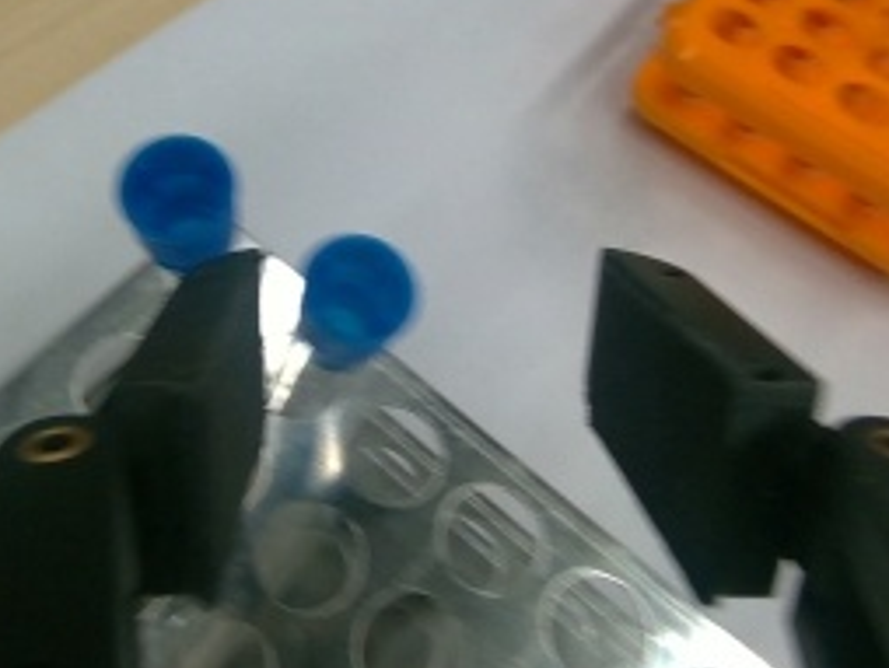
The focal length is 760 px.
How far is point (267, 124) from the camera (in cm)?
26.5
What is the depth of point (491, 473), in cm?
14.3
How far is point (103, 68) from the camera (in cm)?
27.0
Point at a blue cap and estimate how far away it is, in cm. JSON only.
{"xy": [176, 183], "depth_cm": 10.6}
